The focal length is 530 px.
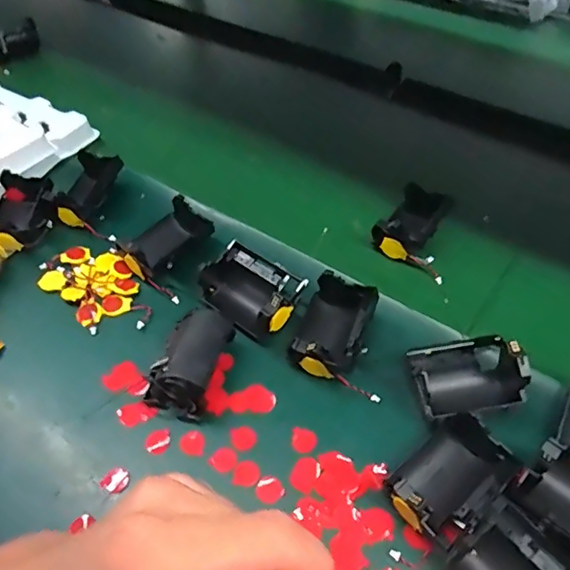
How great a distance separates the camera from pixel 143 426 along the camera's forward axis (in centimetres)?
36.5

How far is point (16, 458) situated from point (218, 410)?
0.14m

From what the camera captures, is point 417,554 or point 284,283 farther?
point 284,283

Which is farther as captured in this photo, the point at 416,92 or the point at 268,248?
the point at 416,92

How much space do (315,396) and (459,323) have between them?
13.0 cm

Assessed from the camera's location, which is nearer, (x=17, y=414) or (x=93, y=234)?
(x=17, y=414)

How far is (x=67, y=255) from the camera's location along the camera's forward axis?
45.4cm

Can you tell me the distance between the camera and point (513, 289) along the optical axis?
43.6 cm

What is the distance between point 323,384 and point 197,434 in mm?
93

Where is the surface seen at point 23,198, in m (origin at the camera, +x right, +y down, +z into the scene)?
(-0.244, -0.081, 0.496)

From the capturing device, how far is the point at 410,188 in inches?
18.81

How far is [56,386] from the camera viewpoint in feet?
1.29

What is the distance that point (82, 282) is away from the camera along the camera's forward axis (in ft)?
1.44

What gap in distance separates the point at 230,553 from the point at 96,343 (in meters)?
0.27

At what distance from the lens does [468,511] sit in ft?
0.99

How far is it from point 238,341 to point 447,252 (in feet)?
0.66

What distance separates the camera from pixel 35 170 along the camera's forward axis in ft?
1.69

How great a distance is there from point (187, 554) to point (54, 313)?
0.995 feet

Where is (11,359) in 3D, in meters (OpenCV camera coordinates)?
(-0.209, 0.057, 0.407)

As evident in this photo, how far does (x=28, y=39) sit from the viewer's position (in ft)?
2.24

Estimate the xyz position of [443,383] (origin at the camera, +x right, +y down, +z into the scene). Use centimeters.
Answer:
(10.9, 6.8, 36.5)

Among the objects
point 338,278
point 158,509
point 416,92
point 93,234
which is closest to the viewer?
point 158,509

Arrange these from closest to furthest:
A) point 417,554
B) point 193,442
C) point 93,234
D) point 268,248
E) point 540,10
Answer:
point 417,554 < point 193,442 < point 268,248 < point 93,234 < point 540,10
